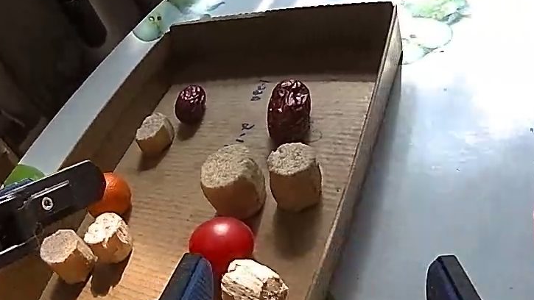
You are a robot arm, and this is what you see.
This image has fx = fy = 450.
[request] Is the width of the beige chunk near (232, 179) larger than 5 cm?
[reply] No
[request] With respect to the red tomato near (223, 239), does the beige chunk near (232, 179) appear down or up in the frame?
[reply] up
